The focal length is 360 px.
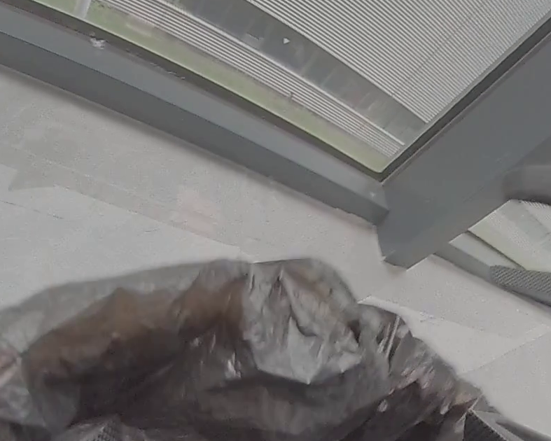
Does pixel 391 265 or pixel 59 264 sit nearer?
pixel 59 264

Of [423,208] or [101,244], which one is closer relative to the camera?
[101,244]

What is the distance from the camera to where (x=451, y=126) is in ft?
1.618

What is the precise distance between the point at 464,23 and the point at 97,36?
1.585 ft

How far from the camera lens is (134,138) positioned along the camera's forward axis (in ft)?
1.385

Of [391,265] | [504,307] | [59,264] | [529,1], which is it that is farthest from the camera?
[504,307]

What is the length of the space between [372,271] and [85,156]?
42.4 cm

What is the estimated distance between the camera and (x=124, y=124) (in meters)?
0.423

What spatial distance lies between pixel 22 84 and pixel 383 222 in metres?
0.546

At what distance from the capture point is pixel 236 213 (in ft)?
1.468

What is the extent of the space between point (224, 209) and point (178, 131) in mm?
120

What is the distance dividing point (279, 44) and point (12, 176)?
0.358 metres

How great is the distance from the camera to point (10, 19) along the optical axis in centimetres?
35.2

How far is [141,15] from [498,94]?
1.585 ft

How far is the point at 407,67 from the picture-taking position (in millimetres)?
475

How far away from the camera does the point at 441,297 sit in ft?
2.056

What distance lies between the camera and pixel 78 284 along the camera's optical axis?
29.1 centimetres

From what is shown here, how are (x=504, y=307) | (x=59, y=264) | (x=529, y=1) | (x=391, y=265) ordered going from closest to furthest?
(x=59, y=264) < (x=529, y=1) < (x=391, y=265) < (x=504, y=307)

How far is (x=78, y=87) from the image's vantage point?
397 mm

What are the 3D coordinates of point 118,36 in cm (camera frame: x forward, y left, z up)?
(42.9, 20.7, 24.4)

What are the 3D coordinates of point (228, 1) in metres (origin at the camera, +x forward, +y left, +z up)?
(0.417, 0.060, 0.276)

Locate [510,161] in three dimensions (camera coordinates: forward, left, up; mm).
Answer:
(386, -281, 74)
